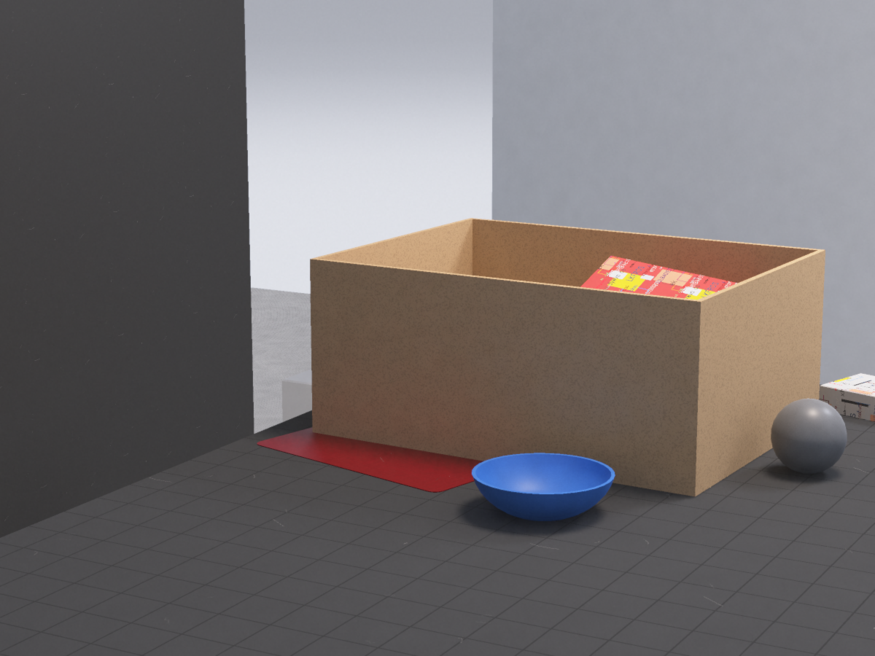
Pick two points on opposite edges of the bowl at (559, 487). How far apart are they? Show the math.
Physical size: about 10.7 cm
Edge pixels: (477, 487), (609, 487)
Size in the image = 609 - 477 = 132 px
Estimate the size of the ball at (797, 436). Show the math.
Physical size: about 6.6 cm
Edge pixels: (771, 436), (846, 436)
Size in the image = 846 - 771 = 75 px
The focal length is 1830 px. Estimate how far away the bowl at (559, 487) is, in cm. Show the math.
Distance = focal length * physical size / size in the image = 1830 * 10.7 / 132 = 148.3 cm
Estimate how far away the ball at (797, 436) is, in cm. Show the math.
Distance = focal length * physical size / size in the image = 1830 * 6.6 / 75 = 161.0 cm
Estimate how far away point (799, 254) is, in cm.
179.1
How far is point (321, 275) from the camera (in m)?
1.733
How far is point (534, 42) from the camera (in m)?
6.752
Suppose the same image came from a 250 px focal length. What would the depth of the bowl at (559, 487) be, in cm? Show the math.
Distance = focal length * physical size / size in the image = 250 * 10.7 / 132 = 20.3 cm
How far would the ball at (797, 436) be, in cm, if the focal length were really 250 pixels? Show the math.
Distance = focal length * physical size / size in the image = 250 * 6.6 / 75 = 22.0 cm
